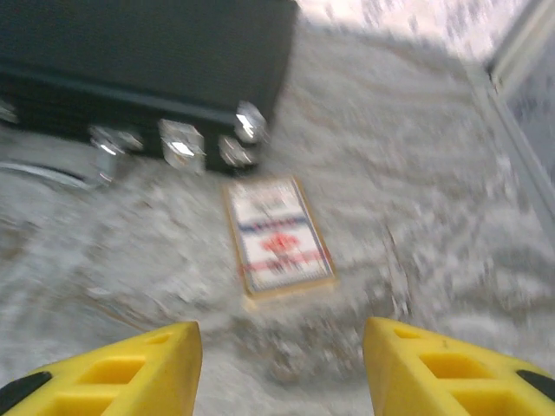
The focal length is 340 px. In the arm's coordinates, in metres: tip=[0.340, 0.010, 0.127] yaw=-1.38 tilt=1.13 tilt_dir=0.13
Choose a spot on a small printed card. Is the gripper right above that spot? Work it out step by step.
Small printed card: pixel (277, 236)
Spot straight below the gripper: (257, 406)
Error right in the picture ≈ 0.010 m
Error up in the picture ≈ 0.094 m
Picture right, in the arm's axes = (cos(yaw), sin(yaw)) = (cos(-1.38), sin(-1.38)) = (0.190, -0.982)
Picture up, in the arm's axes = (-sin(yaw), cos(yaw)) = (0.982, 0.190)
Move = error right × picture right + error up × picture up = 0.010 × (0.190, -0.982) + 0.094 × (0.982, 0.190) = (0.094, 0.008) m
New position = tip + move = (0.340, 0.010) + (0.094, 0.008) = (0.434, 0.018) m
Length of the move = √(0.094² + 0.008²) = 0.094 m
Lined up (within 0.02 m)? 0.094 ≥ 0.02, so no
